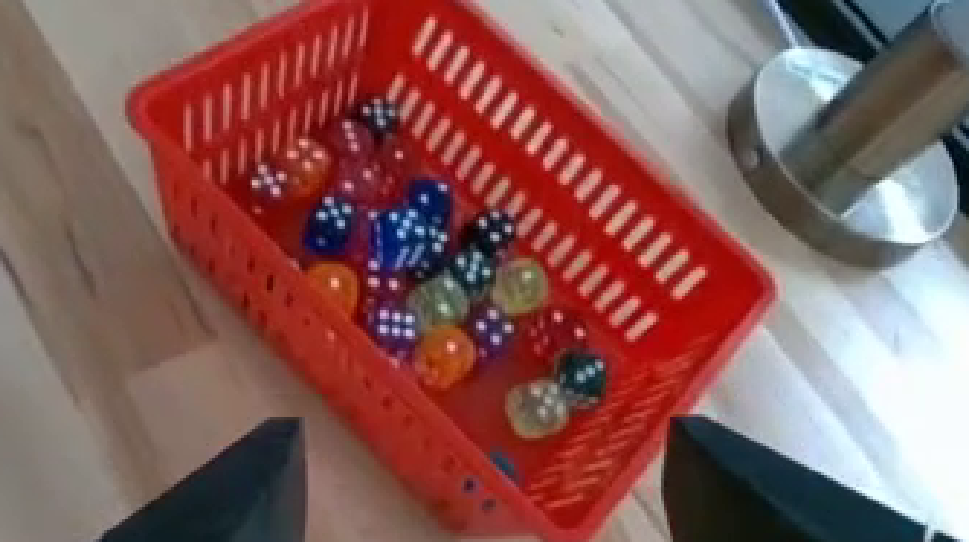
the basket near x=451, y=276 depth along approach from the gripper tips - 6.9 inches.
